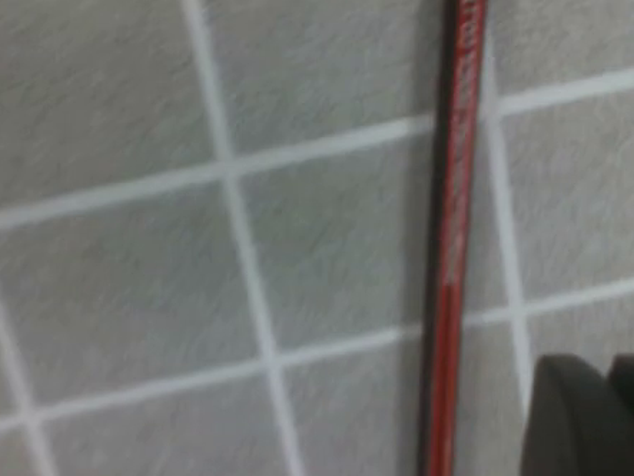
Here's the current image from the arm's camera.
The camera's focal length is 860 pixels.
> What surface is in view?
A grey tiled surface
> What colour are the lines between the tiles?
The lines between the tiles are white.
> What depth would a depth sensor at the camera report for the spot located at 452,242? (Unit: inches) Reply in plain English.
From the viewpoint of this photo, the spot located at 452,242 is 6.8 inches away.
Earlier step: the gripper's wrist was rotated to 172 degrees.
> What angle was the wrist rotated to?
The wrist was rotated to 172 degrees.
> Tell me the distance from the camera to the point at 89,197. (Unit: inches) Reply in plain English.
The point at 89,197 lies at roughly 6.5 inches from the camera.
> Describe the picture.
A thin, dark red stick-like object with pale lettering lies across grey tiles, with part of a dark gripper at the lower right.
